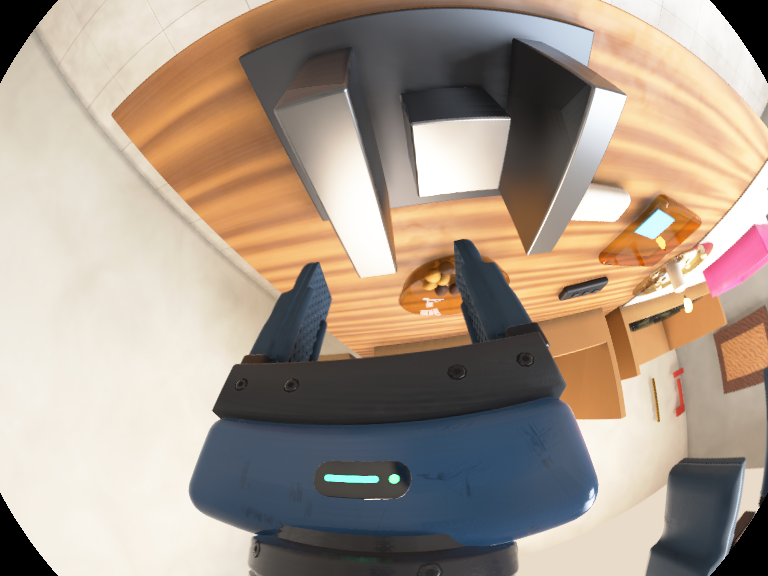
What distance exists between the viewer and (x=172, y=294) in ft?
3.34

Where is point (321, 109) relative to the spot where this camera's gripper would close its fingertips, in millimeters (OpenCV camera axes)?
(-26, -56, -73)

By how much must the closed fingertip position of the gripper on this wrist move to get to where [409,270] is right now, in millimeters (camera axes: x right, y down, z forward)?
(38, -18, 262)

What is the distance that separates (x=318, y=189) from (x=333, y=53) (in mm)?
90

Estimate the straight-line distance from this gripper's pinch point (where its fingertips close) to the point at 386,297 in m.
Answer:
0.35

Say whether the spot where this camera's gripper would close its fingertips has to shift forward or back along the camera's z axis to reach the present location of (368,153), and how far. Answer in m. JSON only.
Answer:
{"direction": "back", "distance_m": 0.044}

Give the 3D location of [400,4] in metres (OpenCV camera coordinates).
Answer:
(0.011, -0.183, 0.098)

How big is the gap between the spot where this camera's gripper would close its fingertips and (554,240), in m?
0.13

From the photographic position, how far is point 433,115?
0.12 m

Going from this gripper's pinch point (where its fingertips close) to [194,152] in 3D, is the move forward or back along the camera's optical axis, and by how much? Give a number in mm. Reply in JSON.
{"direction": "forward", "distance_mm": 25}

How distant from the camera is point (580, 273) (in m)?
0.47

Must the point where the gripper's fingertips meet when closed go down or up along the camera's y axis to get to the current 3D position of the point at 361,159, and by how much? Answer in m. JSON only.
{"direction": "up", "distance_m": 0.046}

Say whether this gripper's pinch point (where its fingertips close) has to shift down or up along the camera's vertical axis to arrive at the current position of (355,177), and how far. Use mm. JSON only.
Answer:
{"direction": "up", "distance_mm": 41}

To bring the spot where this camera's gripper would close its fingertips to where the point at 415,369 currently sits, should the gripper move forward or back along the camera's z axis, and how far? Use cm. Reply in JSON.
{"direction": "back", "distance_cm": 9.1}

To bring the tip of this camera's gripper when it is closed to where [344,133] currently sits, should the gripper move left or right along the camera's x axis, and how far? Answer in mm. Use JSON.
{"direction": "left", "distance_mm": 19}

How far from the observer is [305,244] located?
332 mm

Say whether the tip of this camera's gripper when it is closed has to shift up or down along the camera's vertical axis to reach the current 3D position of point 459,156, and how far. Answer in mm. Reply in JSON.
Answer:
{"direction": "up", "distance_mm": 70}

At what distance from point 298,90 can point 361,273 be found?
13.2 cm

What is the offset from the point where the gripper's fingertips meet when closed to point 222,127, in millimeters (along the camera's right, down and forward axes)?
(-141, -128, 12)

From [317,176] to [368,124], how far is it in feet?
0.18
